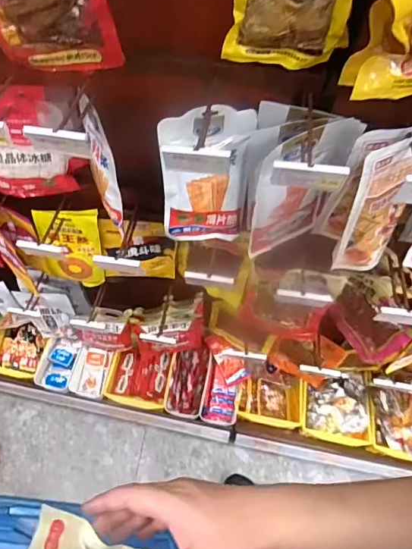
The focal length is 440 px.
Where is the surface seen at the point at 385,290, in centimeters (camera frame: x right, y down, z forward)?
(31.6, 2.6, 82.6)

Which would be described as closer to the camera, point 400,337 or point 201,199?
point 201,199

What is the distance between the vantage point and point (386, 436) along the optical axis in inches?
48.93

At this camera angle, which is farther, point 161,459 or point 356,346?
point 161,459

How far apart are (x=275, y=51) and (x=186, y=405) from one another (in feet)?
3.148

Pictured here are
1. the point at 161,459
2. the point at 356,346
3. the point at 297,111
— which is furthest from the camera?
the point at 161,459

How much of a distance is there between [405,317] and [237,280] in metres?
0.346

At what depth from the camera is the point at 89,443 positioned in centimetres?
139.9

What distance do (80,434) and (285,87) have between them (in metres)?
1.203

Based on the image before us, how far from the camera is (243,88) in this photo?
25.83 inches

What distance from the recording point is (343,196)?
680 millimetres

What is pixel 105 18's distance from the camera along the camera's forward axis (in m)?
0.503

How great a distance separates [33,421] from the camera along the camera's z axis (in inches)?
54.76

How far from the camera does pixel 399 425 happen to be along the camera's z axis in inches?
48.23

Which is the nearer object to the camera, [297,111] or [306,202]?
[297,111]

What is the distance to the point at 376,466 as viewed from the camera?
1301mm

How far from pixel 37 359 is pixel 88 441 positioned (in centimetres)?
30.8

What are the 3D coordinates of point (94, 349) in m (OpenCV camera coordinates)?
(-0.331, 0.217, 1.304)

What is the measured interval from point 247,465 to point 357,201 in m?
1.017

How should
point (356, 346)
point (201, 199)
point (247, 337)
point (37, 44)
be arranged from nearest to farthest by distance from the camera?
point (37, 44)
point (201, 199)
point (356, 346)
point (247, 337)

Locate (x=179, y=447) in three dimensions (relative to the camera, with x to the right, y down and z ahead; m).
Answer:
(-0.087, 0.530, 1.423)

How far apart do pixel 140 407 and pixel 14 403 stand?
0.441 metres

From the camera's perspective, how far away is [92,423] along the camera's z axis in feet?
4.632
